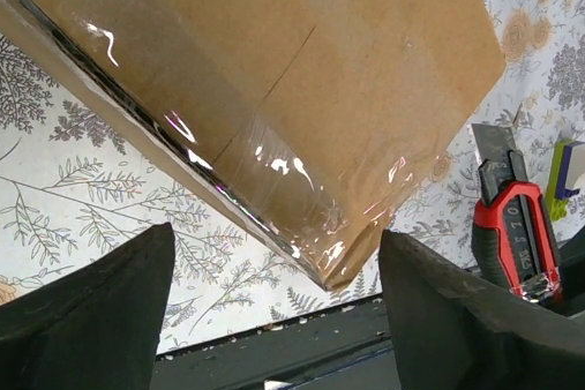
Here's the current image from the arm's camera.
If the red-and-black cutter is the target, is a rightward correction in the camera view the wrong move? no
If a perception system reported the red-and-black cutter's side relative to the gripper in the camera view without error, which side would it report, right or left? right
